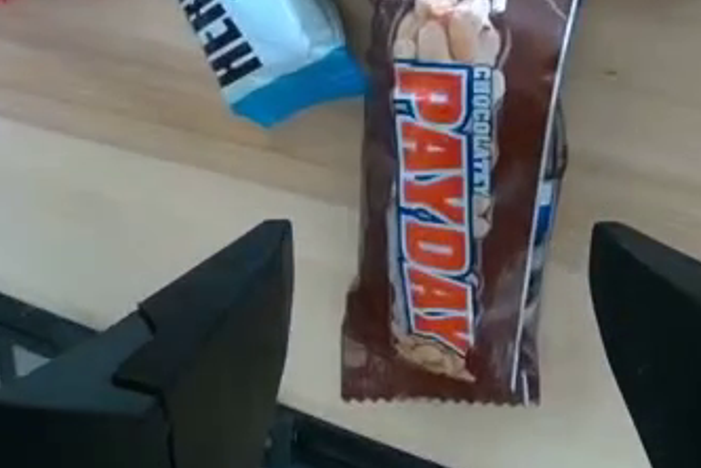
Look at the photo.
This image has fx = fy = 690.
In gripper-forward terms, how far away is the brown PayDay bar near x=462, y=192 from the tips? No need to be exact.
About 1 cm.
